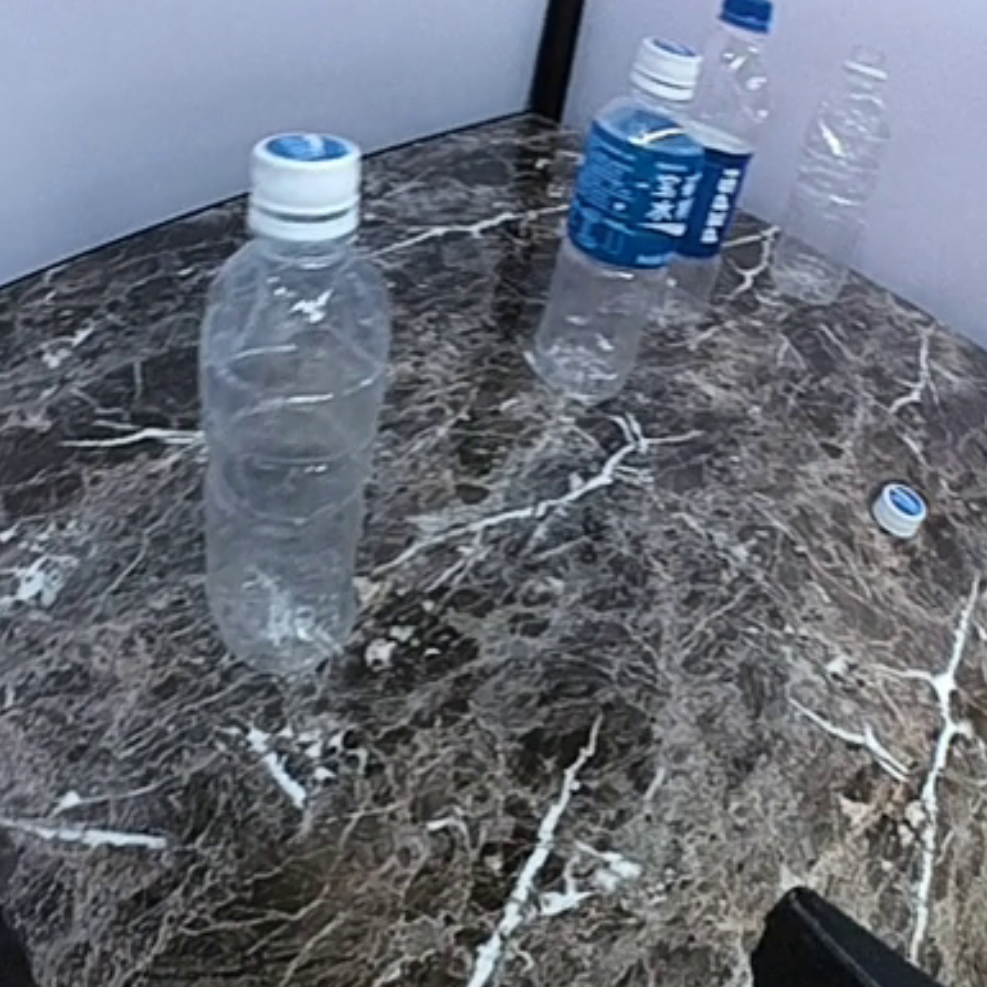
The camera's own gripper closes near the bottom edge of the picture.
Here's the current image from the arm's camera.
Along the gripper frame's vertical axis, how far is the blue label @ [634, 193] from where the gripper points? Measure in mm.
Up: 58 mm.
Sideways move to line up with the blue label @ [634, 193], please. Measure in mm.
Right: 124 mm.
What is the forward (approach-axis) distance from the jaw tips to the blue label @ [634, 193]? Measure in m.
0.372 m.
